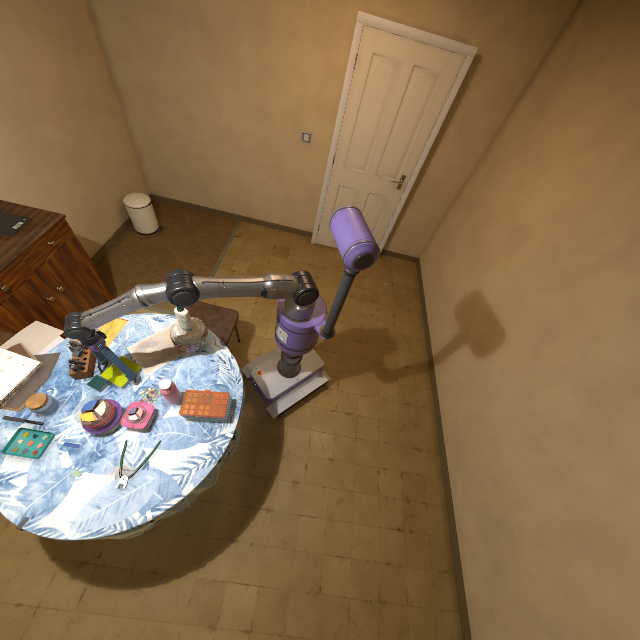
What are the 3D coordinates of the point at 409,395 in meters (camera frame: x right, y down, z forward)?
(0.838, 0.707, 2.596)

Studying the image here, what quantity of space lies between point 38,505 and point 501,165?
361.3cm

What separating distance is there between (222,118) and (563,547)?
152.95 inches

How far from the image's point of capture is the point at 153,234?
314.2 cm

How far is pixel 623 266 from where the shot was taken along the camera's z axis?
1.281 m

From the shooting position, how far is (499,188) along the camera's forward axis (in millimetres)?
2314

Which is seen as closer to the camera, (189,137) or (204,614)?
(204,614)

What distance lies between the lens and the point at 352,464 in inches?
85.13

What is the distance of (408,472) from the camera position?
7.240 ft

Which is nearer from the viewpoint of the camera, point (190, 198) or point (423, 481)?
point (423, 481)

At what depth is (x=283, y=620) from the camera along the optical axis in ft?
5.293

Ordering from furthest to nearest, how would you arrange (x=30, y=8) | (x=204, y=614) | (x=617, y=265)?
(x=30, y=8) > (x=204, y=614) > (x=617, y=265)

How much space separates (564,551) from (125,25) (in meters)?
4.451

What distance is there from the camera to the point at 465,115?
7.939 feet

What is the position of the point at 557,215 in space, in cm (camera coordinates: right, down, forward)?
(145.1, -63.8, 169.5)

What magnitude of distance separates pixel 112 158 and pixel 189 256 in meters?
1.110

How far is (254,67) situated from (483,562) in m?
3.976

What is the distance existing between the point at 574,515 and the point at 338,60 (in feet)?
10.813

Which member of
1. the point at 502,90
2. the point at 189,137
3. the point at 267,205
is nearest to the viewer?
the point at 502,90

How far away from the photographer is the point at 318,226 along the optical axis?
132.39 inches

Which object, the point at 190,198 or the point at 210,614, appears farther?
the point at 190,198

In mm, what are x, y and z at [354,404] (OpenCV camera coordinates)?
(304, 745, 2444)

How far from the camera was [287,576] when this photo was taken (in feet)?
5.657
